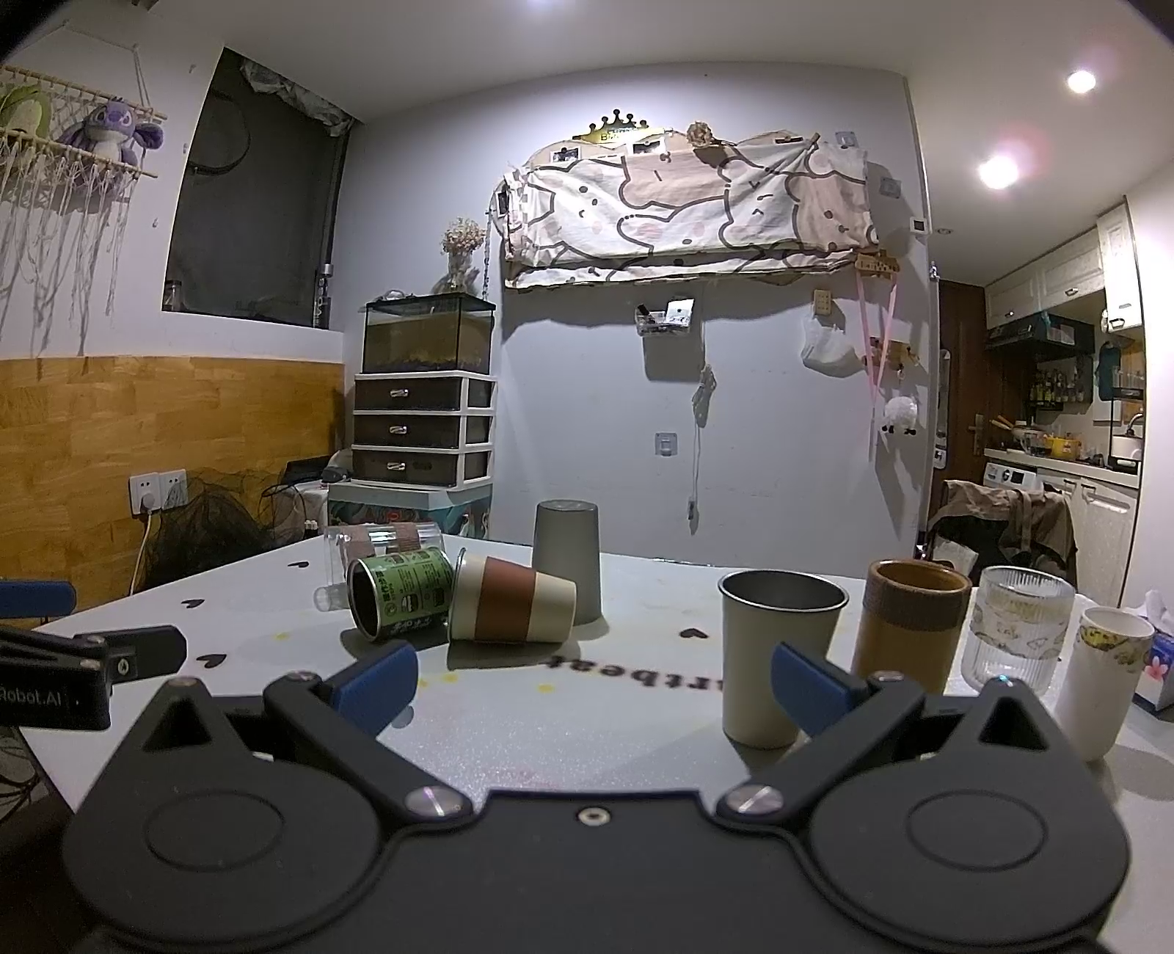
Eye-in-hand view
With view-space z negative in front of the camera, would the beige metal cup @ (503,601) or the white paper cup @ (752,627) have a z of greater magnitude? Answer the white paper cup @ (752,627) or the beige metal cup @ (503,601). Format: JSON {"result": "the beige metal cup"}
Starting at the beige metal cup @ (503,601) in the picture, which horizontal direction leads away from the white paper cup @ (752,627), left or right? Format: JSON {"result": "left"}
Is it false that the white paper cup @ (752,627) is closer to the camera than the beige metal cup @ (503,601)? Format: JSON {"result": "no"}
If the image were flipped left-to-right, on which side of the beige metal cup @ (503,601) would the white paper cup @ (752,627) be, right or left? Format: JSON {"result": "left"}
